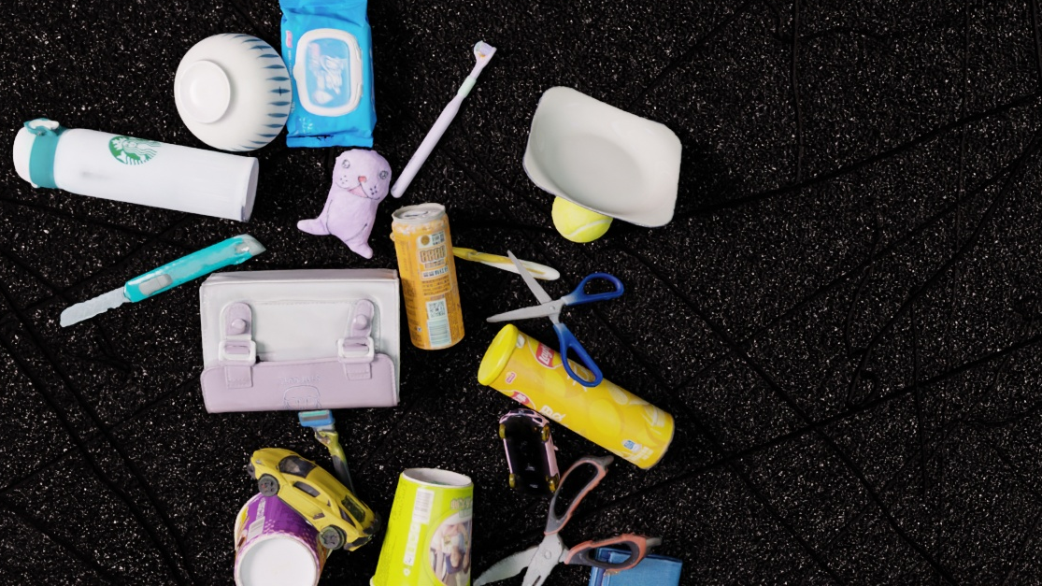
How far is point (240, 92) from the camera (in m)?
0.802
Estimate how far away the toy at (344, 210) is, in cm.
89.6
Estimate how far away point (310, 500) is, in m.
0.879
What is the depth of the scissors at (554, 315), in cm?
92.0
